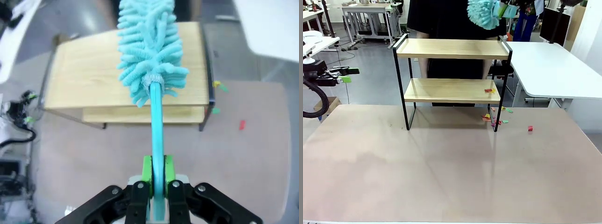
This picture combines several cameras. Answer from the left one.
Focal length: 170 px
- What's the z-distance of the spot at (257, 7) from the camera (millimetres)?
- around 670 mm
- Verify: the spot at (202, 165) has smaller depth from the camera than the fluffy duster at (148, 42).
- no
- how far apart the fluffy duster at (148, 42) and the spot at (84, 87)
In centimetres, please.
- around 25.9 cm
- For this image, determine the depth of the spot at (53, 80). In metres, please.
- around 0.391 m
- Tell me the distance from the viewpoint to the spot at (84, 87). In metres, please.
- around 0.358 m
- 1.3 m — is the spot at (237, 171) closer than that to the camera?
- yes
